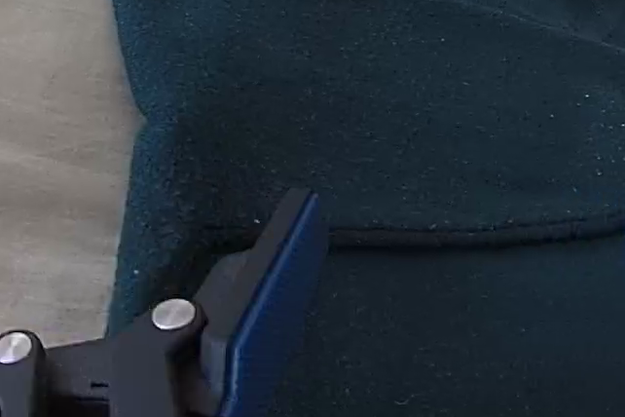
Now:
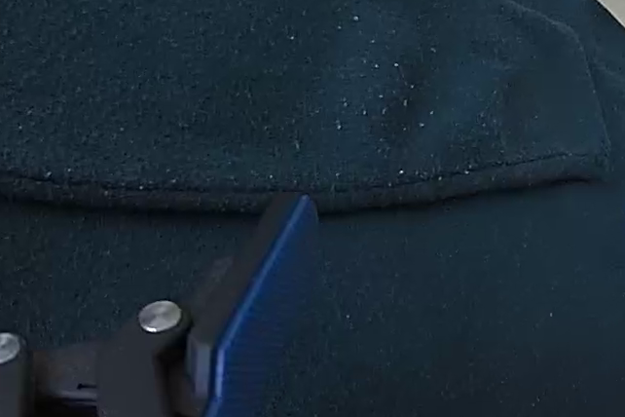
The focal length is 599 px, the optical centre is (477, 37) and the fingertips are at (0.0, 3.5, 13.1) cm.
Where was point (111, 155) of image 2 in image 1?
[466, 209]
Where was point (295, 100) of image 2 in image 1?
[566, 159]
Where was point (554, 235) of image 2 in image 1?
out of view
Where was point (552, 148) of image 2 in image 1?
out of view
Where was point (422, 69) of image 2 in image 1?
out of view
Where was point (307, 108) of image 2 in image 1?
[574, 163]
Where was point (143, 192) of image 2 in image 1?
[493, 231]
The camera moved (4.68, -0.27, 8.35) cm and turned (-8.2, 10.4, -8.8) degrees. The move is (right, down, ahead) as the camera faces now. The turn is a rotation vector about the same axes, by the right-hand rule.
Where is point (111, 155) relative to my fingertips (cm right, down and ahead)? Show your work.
Match in image 1: (466, 209)
Lens distortion: too large to triangulate
Depth ≈ 13.6 cm
Right of the camera ≈ -9.8 cm
Down from the camera ≈ 3.2 cm
From the fingertips = (right, down, depth) − fingertips = (-9.8, 3.2, 13.6) − (0.0, 3.5, 13.1) = (-9.8, -0.3, 0.5) cm
Between the fingers? no
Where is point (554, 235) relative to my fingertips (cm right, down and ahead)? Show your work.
Match in image 1: out of view, so can't triangulate
Depth ≈ 27.3 cm
Right of the camera ≈ 3.7 cm
Down from the camera ≈ 9.4 cm
From the fingertips = (right, down, depth) − fingertips = (3.7, 9.4, 27.3) − (0.0, 3.5, 13.1) = (3.7, 5.9, 14.2) cm
Between the fingers? no
